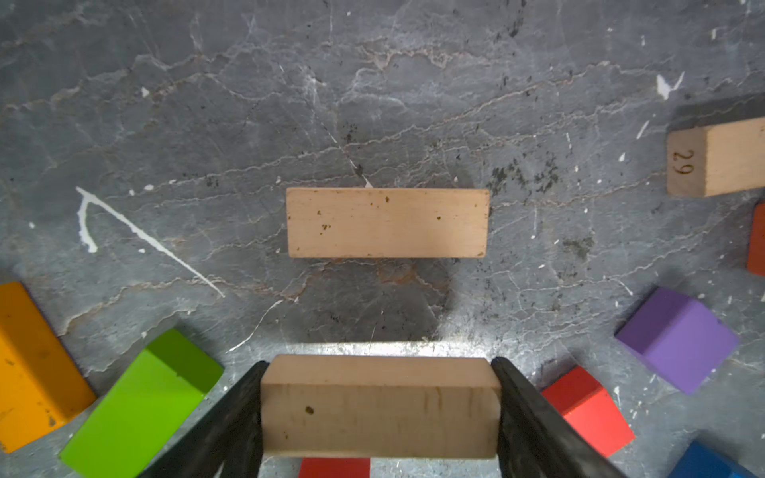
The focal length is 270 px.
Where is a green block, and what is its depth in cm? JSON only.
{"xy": [165, 382], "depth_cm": 10.4}
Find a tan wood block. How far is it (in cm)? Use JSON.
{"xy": [341, 221], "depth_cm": 9.8}
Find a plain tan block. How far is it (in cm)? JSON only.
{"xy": [341, 405], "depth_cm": 8.2}
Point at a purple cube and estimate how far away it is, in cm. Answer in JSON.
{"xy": [673, 334], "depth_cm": 10.8}
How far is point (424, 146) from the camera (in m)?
0.110
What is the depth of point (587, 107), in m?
0.110
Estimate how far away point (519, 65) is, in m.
0.107
